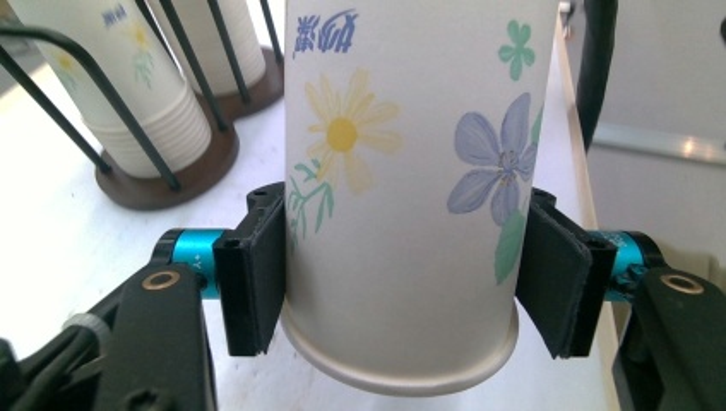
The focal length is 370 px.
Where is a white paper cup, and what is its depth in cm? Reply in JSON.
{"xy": [415, 96], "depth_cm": 5.5}
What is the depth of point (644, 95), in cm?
120.6
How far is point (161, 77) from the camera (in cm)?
23.7
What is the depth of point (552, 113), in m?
0.300
